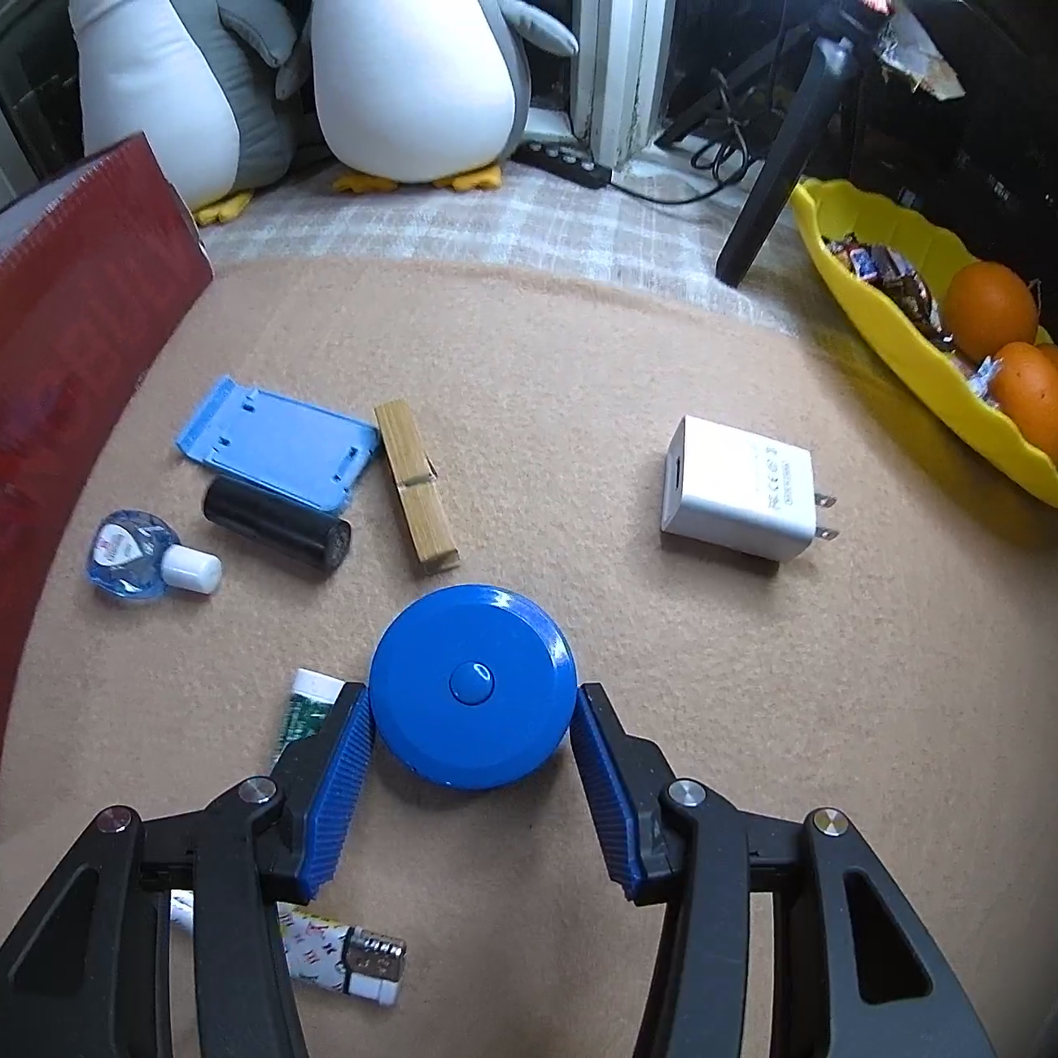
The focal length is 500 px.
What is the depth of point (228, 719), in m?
0.137
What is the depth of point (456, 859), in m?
0.121
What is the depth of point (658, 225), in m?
0.219
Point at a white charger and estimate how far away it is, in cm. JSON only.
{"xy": [741, 490], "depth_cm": 13.1}
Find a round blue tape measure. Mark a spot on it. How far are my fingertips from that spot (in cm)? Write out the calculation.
Where the fingertips would meet: pixel (474, 703), depth ≈ 12.9 cm
Round blue tape measure: pixel (474, 674), depth ≈ 12.1 cm
Ahead = object depth - fingertip depth = 12.1 - 12.9 = -0.8 cm
Right of the fingertips ≈ 0.0 cm
Down from the fingertips ≈ -1.0 cm
Total distance = sqrt(ahead^2 + right^2 + down^2) = sqrt((-0.8)^2 + 0.0^2 + (-1.0)^2) = 1.3 cm
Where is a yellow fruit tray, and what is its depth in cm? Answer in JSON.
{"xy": [827, 207], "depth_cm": 17.5}
